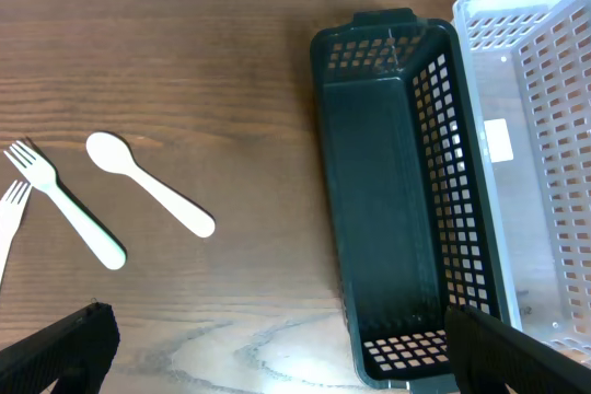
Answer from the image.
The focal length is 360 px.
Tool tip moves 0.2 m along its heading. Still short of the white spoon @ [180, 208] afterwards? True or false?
true
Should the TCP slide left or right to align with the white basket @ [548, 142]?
My answer: right.
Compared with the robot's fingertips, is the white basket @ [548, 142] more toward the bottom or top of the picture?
The white basket @ [548, 142] is closer to the top edge than the robot's fingertips.
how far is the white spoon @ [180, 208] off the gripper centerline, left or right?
Around 0.098 m left.
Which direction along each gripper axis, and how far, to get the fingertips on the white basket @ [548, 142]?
The fingertips will meet the white basket @ [548, 142] after a gripper-frame move of 0.280 m right, 0.037 m down and 0.281 m forward.
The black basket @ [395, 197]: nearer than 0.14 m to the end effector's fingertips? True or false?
false
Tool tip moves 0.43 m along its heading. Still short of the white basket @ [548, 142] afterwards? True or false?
false
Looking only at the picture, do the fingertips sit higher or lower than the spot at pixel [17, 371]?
In the picture, the fingertips appear higher than the spot at pixel [17, 371].
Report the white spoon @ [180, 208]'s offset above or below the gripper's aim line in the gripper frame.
For the arm to point straight at the white spoon @ [180, 208], its up/down shift in gripper coordinates is 0.096 m down.
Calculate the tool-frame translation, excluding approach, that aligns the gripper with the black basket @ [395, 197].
Move the gripper 0.123 m right and 0.090 m down.
